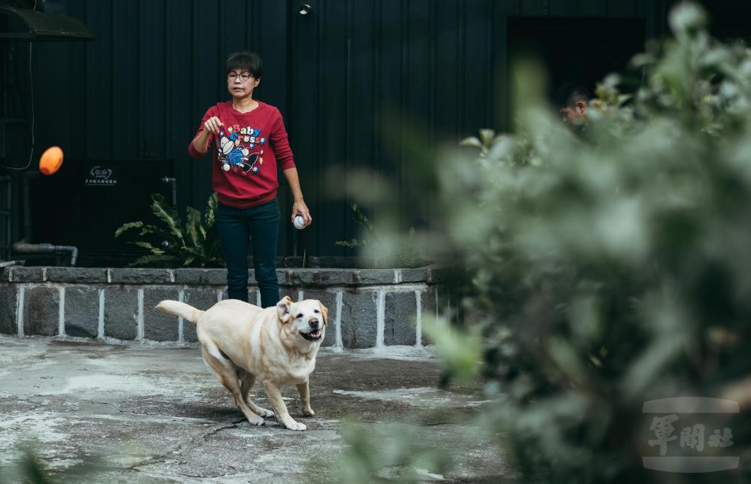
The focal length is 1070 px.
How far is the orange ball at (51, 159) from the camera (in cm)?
906.2
